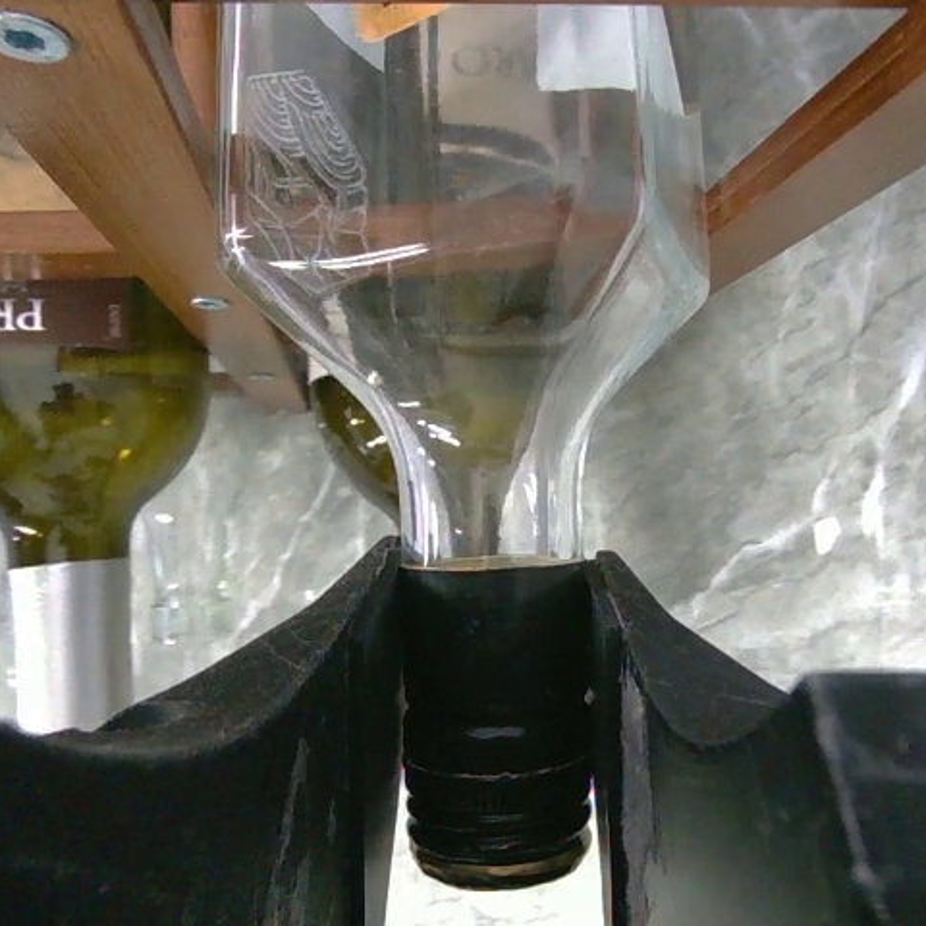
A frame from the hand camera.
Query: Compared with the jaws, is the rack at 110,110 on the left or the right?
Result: left
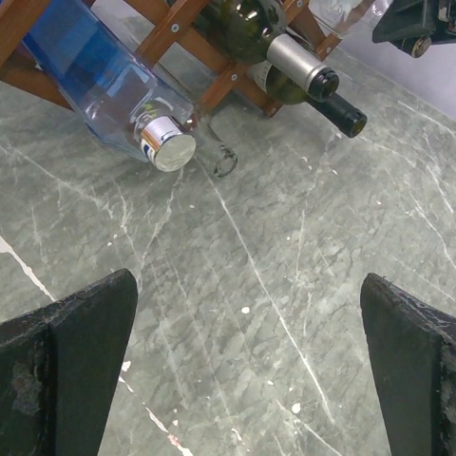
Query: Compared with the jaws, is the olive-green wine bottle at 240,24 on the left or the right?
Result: left
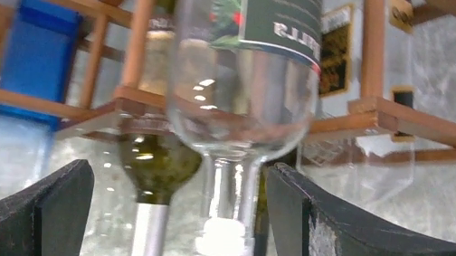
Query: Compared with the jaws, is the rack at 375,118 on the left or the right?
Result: right
